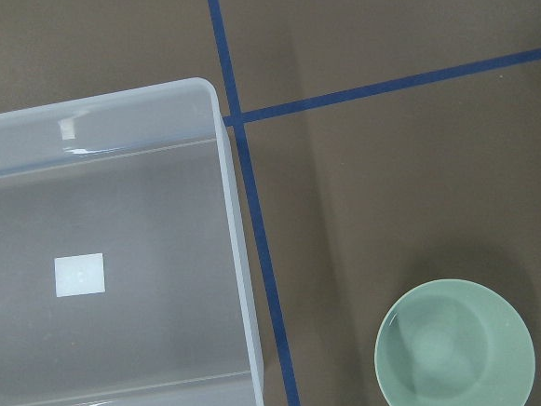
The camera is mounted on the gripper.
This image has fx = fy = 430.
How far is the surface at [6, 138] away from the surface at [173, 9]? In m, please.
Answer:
0.189
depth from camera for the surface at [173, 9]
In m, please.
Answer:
0.411
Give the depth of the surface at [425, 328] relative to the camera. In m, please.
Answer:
0.360
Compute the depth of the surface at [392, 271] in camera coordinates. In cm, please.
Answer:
37.2
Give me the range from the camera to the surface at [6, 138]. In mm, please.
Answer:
336
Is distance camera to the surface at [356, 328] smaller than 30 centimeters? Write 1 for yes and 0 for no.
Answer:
0
